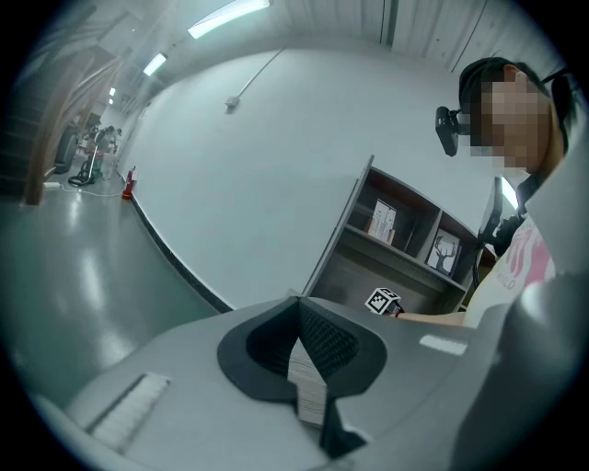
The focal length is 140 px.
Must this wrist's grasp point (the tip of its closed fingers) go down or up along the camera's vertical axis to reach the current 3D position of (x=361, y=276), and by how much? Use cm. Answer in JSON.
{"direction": "down", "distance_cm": 13.9}

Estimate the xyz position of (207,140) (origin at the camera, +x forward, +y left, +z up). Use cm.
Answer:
(82.4, 66.0, 67.9)

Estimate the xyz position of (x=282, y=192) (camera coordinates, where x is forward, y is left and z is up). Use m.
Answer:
(0.662, 0.064, 0.188)

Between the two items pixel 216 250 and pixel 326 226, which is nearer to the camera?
pixel 326 226

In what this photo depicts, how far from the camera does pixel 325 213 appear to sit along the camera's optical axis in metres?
0.61

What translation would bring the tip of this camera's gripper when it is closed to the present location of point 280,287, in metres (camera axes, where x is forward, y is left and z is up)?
(0.533, 0.085, -0.220)

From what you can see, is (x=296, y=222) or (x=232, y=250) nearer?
(x=296, y=222)

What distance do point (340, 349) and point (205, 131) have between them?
1.37 metres

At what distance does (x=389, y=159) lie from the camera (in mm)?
543

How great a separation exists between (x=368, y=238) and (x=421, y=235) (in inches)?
9.64

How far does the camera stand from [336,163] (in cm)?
60.5

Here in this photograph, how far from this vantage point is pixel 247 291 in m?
0.69

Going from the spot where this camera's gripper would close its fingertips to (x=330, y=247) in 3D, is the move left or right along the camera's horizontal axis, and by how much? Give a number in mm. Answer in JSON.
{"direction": "right", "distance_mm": 104}

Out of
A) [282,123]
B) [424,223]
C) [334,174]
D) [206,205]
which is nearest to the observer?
[424,223]

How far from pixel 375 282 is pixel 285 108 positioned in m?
1.06

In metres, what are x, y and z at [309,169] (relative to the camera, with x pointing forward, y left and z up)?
(0.635, -0.065, 0.296)

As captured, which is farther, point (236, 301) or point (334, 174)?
point (236, 301)

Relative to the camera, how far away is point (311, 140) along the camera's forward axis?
0.64 metres

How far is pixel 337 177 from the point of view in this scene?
602mm

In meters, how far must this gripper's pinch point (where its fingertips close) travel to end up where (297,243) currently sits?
0.52

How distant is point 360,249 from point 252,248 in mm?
506

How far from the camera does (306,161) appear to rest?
641 millimetres

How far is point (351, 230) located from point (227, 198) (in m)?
0.68

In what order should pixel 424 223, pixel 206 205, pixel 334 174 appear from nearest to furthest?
pixel 424 223, pixel 334 174, pixel 206 205

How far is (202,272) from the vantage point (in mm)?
774

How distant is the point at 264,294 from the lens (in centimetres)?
66.4

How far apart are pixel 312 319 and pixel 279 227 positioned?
0.58 metres
